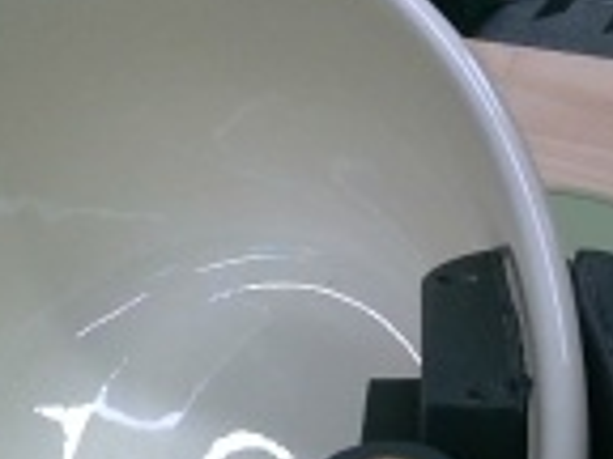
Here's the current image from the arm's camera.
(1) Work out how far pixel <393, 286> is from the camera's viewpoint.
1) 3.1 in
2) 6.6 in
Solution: 2
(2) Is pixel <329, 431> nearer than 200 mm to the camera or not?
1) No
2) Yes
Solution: 2
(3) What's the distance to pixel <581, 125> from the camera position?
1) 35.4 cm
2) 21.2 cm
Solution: 1
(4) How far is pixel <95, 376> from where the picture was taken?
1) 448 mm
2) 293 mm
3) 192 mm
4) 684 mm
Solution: 3
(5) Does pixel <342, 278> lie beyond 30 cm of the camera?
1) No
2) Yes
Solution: 1
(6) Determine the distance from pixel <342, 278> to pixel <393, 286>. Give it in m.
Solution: 0.011 m
